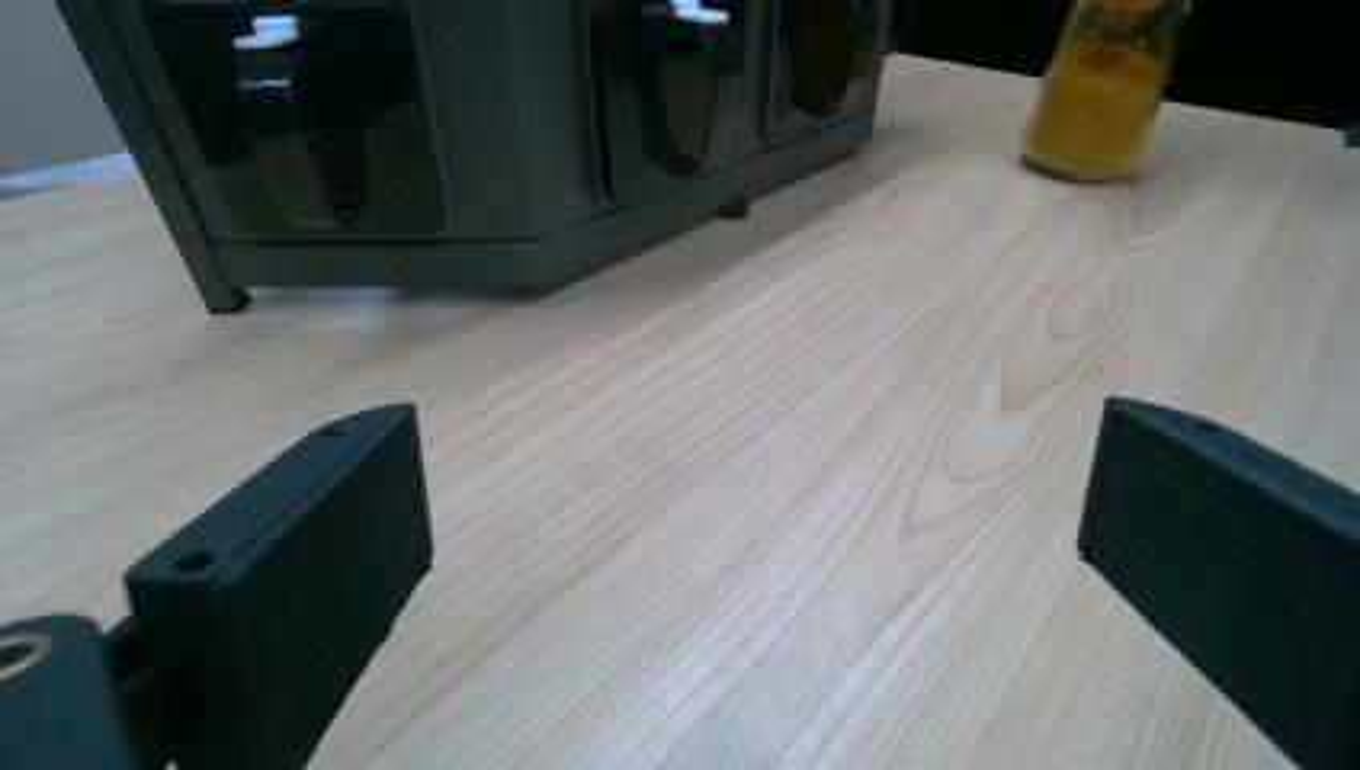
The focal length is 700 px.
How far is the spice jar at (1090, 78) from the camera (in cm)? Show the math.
Real size: about 6.4 cm
Opposite edges: (1049, 63), (1160, 103)
Size in pixels = sqrt((1160 - 1049)^2 + (103 - 63)^2) = 118 px
Depth = focal length * real size / size in pixels = 700 * 6.4 / 118 = 38.0 cm
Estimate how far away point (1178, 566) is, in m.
0.080
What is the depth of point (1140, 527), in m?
0.086
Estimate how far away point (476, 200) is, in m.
0.262
